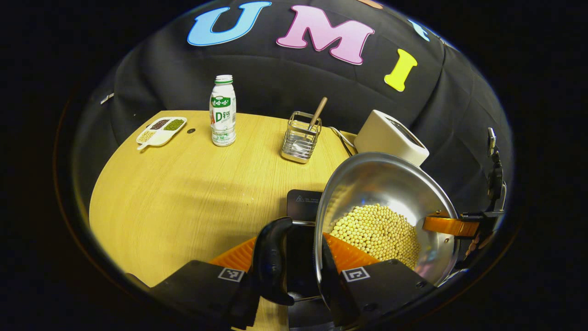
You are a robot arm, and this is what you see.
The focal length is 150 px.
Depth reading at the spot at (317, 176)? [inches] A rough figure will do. 14
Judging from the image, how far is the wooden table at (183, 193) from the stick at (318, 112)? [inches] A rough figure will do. 15
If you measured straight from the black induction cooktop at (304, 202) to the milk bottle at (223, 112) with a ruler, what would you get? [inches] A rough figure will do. 11
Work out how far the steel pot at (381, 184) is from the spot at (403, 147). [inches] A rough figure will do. 6
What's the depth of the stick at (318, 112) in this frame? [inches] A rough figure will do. 14
